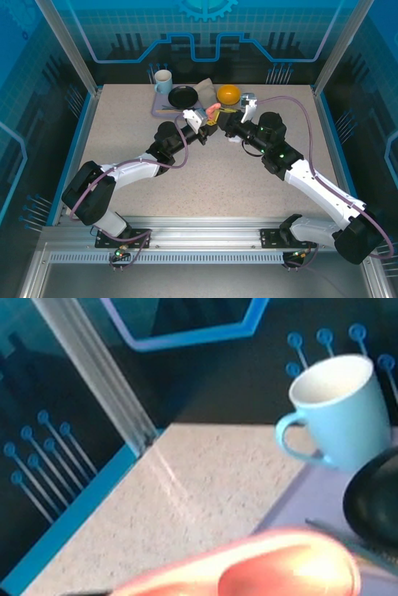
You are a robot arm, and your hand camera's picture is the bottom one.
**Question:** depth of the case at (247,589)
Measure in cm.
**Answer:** About 12.9 cm from the camera.

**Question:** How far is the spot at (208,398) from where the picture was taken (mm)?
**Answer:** I'd estimate 822 mm.

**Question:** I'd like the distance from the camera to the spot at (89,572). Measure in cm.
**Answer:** Somewhere near 70.2 cm.

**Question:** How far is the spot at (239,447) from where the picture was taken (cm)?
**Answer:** It's about 77.9 cm away.

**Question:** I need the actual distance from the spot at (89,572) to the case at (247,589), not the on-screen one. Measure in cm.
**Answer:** About 60.5 cm apart.

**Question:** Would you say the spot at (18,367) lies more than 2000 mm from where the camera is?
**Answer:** no

